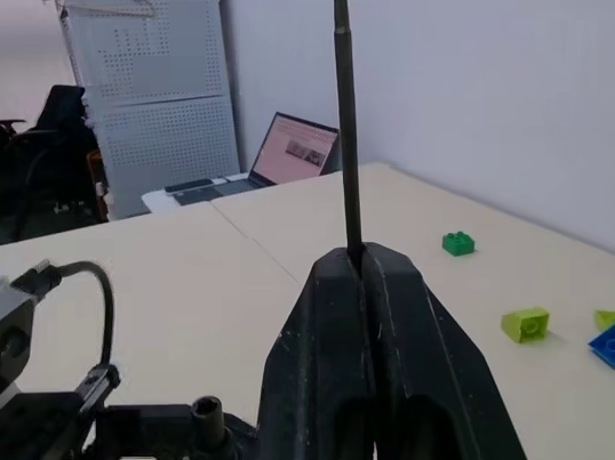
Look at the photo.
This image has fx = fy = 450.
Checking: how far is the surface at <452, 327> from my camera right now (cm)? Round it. 7cm
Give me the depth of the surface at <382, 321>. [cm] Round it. 7cm
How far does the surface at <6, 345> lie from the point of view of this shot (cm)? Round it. 16cm
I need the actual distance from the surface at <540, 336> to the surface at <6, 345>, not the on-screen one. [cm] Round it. 45cm
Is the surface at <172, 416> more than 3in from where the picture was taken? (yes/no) yes
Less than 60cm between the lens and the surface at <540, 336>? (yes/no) yes
